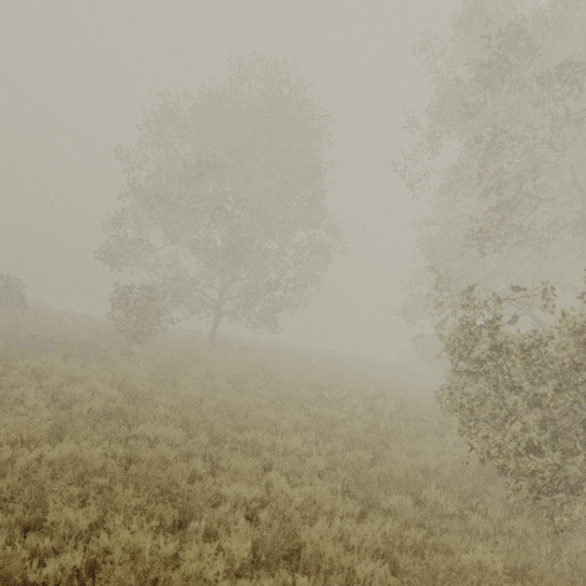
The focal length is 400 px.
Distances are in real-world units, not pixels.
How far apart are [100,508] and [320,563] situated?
8.05ft

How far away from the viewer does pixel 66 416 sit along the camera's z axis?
22.6 feet

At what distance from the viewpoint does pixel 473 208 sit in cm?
2494

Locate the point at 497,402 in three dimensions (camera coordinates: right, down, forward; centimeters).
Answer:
(338, 181, 617)

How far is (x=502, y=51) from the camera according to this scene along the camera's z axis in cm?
967

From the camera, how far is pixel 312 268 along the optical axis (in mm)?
23584

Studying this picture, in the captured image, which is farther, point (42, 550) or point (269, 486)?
point (269, 486)

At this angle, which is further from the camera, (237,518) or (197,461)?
(197,461)

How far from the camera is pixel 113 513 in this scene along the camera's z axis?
4333 millimetres

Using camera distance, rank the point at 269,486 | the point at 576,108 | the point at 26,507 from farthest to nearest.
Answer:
the point at 576,108
the point at 269,486
the point at 26,507

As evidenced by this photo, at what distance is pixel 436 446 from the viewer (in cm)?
928

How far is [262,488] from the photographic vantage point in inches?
221

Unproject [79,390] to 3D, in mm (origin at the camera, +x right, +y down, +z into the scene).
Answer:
(-4460, 2110, 8546)

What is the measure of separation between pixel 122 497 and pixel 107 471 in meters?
1.59

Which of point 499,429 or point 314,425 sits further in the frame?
point 314,425

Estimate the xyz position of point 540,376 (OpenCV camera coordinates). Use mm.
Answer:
(3978, 1342, 5976)

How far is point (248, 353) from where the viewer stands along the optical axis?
2201cm

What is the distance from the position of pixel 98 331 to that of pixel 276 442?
579 inches

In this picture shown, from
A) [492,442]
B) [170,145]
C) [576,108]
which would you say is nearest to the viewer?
[492,442]

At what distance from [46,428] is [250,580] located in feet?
13.1

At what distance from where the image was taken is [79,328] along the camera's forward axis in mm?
19884
